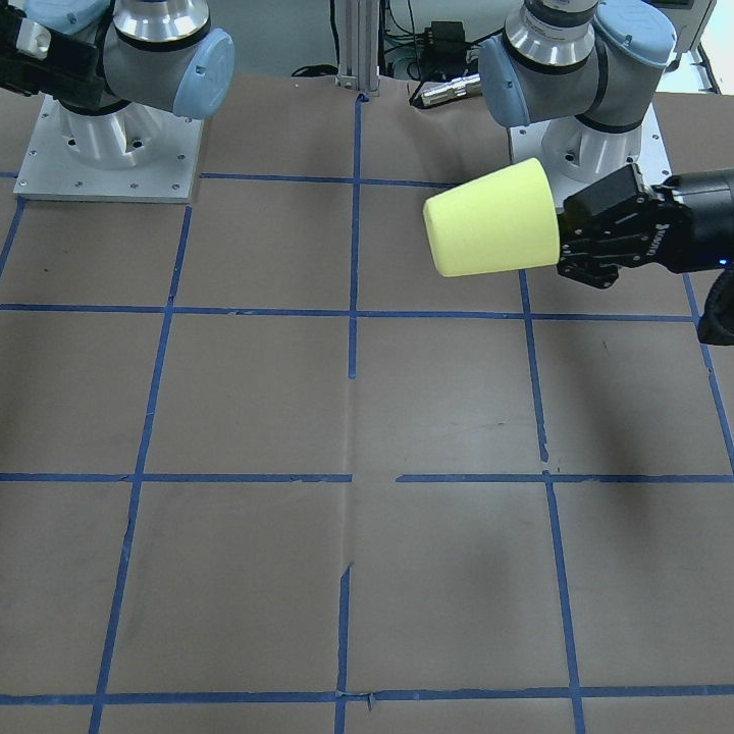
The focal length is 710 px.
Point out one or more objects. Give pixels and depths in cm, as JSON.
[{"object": "black power adapter", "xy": [446, 41], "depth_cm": 228.6}, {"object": "aluminium frame post", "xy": [359, 20], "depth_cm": 109.2}]
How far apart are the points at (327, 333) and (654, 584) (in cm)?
50.6
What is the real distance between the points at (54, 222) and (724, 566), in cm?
100.5
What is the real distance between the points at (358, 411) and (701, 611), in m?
0.460
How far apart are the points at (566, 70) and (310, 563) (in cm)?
67.4
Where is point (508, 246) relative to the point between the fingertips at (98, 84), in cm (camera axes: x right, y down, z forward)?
26.8, 9.7, 3.7
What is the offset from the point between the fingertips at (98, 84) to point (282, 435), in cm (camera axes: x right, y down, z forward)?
4.5, 26.2, 41.7
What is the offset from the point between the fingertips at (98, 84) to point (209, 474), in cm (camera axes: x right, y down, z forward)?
-3.8, 30.6, 39.2
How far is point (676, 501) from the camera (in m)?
0.860
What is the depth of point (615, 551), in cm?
82.7
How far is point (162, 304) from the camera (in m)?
0.960
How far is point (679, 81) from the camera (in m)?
2.265
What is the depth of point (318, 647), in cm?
75.2
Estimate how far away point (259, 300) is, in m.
0.977
